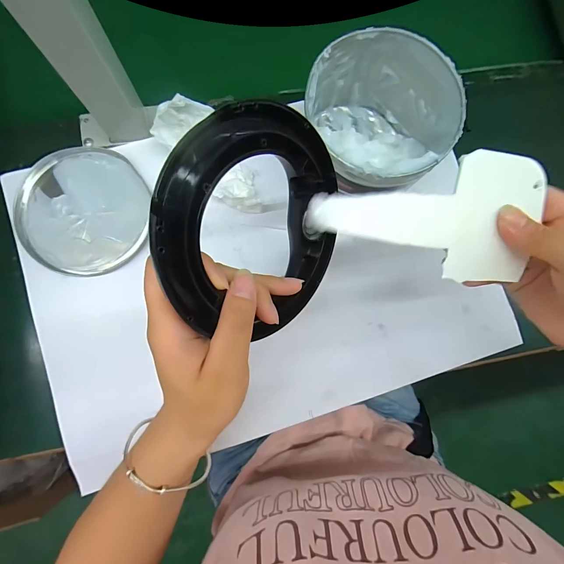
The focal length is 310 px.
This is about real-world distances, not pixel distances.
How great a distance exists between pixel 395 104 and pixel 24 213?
39.7 cm

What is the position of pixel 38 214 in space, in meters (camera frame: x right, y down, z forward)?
(-0.248, -0.069, 0.321)

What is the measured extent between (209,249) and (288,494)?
0.756ft

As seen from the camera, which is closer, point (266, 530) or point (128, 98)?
point (266, 530)

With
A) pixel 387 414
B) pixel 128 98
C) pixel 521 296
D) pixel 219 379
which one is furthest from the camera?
pixel 387 414

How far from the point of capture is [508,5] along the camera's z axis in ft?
1.654

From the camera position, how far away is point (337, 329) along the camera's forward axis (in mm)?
330

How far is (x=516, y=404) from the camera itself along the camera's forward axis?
1.216m

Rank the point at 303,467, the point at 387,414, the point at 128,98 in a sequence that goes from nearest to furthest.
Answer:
1. the point at 128,98
2. the point at 303,467
3. the point at 387,414

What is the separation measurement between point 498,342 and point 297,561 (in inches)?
11.38

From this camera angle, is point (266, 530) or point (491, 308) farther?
point (491, 308)

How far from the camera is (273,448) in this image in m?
0.375

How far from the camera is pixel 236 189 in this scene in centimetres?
31.3

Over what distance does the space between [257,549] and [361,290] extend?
231 millimetres

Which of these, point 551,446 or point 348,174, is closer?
point 348,174

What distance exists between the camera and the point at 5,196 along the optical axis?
0.319 meters

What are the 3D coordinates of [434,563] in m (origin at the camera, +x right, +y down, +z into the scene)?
(0.091, 0.168, 0.187)

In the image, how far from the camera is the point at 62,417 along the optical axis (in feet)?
1.001

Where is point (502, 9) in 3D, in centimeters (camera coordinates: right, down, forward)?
(35.9, -44.3, 51.2)

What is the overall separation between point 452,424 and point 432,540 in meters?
0.992

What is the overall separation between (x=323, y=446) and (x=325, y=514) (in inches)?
4.81

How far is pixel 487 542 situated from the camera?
0.188m

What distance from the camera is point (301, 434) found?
1.245 ft
